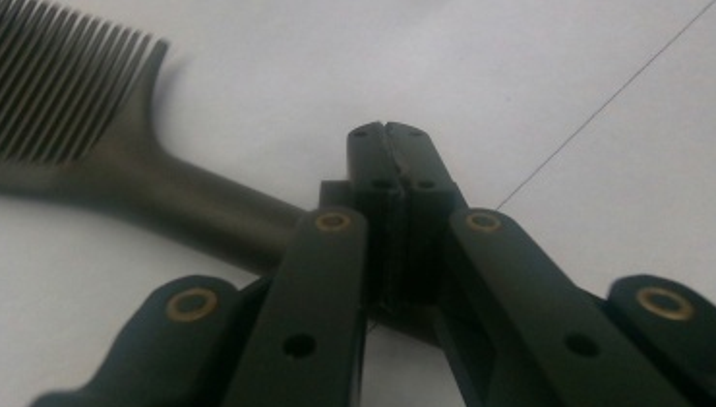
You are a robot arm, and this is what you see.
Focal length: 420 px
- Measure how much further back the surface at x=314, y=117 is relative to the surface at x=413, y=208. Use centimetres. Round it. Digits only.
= 4
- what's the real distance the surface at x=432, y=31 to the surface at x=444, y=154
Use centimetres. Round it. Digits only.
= 4
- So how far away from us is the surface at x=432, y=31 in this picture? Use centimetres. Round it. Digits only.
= 12
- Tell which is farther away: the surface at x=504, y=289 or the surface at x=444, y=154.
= surface at x=444, y=154
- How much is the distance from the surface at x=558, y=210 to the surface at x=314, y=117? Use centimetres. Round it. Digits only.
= 8
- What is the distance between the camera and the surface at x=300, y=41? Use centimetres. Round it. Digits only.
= 12
